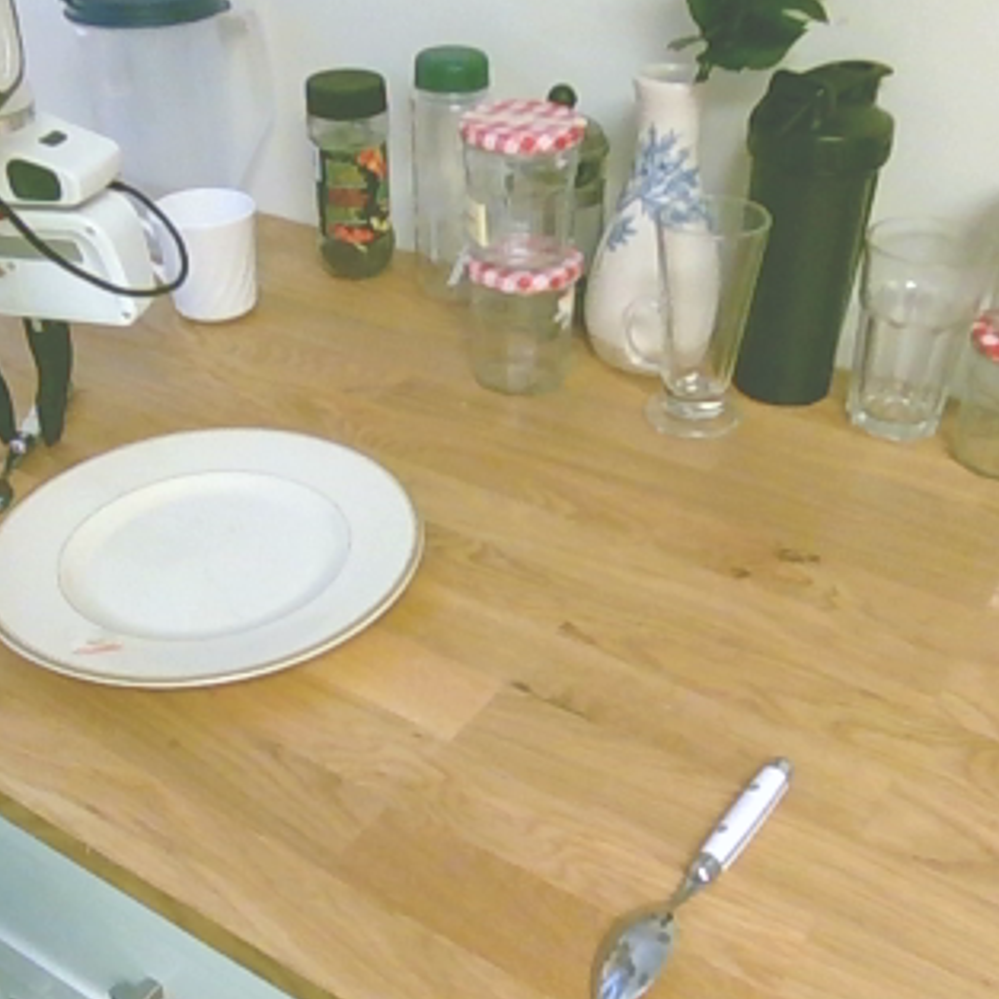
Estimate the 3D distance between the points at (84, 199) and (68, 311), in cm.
7.9
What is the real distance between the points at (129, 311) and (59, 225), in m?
0.062
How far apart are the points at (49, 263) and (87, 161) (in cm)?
6.9
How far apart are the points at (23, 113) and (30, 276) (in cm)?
9.4
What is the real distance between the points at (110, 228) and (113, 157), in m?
0.045
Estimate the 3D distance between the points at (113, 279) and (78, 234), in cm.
3.1
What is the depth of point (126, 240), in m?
0.758
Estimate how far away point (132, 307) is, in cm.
77.2
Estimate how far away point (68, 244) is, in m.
0.758
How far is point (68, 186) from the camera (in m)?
0.718
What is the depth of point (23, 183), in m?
0.722
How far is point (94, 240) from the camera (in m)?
0.743
